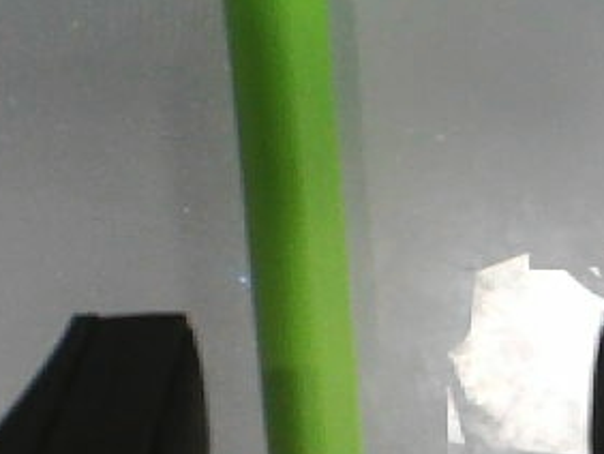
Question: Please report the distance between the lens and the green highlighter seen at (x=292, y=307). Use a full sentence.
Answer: Along the camera's viewing axis, the green highlighter seen at (x=292, y=307) is 16.6 cm out.

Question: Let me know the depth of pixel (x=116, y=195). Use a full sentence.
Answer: Pixel (x=116, y=195) lies at roughly 17.7 cm from the camera.

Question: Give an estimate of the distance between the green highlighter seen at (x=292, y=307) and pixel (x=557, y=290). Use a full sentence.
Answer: The distance separating the green highlighter seen at (x=292, y=307) and pixel (x=557, y=290) is roughly 4.5 cm.

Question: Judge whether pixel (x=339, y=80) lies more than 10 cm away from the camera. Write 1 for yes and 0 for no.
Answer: 1

